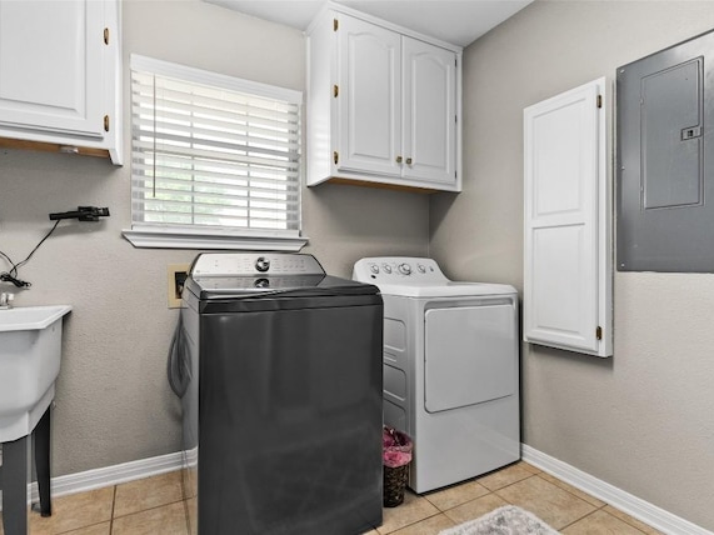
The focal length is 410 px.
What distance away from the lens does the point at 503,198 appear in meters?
2.44

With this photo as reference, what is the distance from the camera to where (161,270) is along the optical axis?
2106 mm

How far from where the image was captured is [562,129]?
2.02 m

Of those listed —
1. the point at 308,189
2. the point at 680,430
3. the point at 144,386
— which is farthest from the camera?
the point at 308,189

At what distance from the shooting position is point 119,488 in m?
1.97

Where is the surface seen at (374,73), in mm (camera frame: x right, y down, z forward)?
(100, -1118, 2345)

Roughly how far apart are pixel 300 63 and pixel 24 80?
143 centimetres

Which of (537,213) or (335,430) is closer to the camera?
(335,430)

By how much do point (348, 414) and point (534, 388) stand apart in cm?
121

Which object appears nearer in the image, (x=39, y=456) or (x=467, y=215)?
(x=39, y=456)

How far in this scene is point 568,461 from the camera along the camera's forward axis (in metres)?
2.08

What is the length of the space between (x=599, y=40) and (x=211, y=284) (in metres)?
2.09

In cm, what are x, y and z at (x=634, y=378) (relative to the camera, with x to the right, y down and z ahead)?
(121, 48, 181)

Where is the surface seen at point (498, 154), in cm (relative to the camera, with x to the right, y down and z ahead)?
(85, -68, 247)

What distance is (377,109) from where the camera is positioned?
2.36 m

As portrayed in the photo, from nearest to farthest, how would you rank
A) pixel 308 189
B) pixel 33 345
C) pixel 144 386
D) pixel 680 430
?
pixel 33 345, pixel 680 430, pixel 144 386, pixel 308 189

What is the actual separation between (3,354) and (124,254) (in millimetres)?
818

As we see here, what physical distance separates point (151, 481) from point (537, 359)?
2.11 meters

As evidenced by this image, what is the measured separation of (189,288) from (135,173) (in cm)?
81

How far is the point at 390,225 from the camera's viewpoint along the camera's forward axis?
2.82 m

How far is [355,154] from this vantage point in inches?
90.2

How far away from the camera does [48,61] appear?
60.9 inches

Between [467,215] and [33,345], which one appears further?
[467,215]
